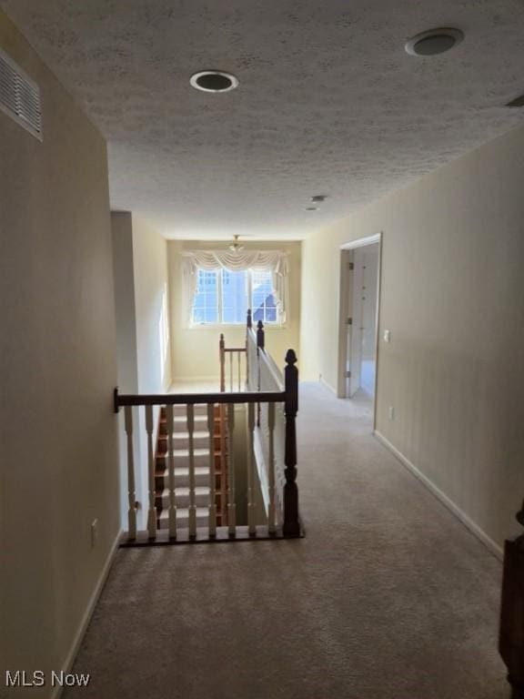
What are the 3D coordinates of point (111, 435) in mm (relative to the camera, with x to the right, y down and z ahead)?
(-854, 488, 2564)

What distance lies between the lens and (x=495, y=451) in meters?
2.60

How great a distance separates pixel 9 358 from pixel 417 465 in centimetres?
322

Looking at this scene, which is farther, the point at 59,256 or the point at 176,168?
the point at 176,168

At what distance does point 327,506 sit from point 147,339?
140 inches

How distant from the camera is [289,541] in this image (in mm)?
2701

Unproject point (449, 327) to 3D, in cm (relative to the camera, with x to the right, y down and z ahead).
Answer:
(129, -15, 311)

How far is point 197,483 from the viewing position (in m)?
6.44

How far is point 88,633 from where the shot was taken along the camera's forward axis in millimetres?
1977

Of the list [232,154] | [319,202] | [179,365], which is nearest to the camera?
[232,154]

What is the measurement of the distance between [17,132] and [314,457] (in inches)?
134

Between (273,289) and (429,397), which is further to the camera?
(273,289)

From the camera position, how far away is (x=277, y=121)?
226 centimetres

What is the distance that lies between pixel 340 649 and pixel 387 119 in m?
2.45

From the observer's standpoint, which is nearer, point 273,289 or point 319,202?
point 319,202

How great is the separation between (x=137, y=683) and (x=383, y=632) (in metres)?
1.05

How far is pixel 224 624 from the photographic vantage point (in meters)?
2.03

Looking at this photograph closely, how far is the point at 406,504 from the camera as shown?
10.5 ft

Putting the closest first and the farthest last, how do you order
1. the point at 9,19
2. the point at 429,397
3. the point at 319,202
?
1. the point at 9,19
2. the point at 429,397
3. the point at 319,202

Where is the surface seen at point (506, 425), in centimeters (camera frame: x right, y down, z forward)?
(135, 42, 250)

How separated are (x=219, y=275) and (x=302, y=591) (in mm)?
7191

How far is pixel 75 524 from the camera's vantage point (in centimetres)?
191

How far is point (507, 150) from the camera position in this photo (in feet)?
8.11
